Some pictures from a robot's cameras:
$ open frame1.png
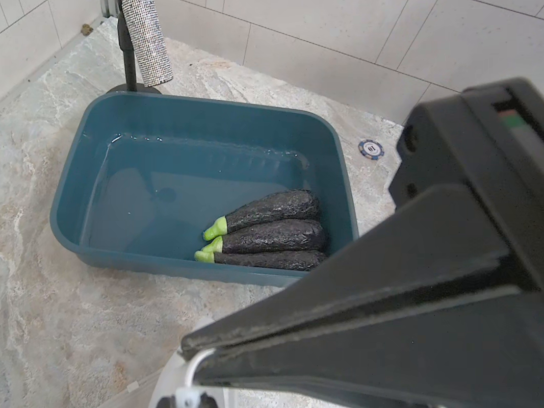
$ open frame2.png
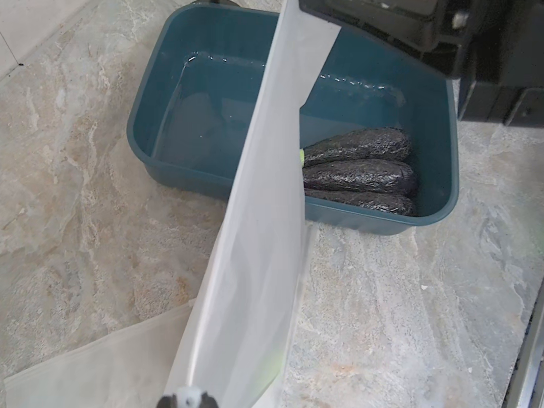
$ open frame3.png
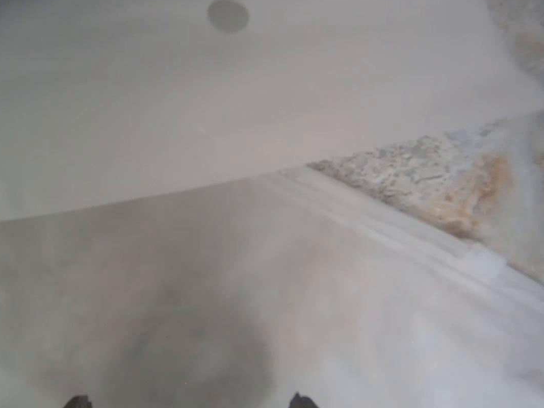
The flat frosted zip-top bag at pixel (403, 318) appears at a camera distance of 11.5 centimeters.
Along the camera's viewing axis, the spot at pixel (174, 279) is 9.5 centimeters out.
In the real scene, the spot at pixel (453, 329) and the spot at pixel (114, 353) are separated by 10.3 centimeters, point to point.
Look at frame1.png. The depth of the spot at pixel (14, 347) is 30.7 centimeters.
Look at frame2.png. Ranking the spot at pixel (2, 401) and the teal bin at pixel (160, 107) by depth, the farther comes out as the teal bin at pixel (160, 107).
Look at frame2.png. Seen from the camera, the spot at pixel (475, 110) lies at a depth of 16.9 centimeters.
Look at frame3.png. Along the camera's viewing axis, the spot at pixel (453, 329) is 11.9 centimeters out.
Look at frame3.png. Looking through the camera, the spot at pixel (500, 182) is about 12.1 centimeters away.
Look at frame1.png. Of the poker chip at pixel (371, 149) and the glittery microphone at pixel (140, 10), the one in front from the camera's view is the glittery microphone.
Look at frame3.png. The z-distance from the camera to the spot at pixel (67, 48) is 8.5 centimeters.
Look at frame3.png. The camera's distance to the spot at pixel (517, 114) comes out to 12.1 centimeters.
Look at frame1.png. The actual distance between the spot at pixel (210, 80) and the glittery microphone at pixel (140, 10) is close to 25.2 centimeters.
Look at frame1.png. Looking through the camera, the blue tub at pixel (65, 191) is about 35.6 centimeters away.
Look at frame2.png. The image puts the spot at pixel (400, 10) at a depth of 18.1 centimeters.
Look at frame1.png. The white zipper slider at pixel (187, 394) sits 8.6 centimeters from the camera.
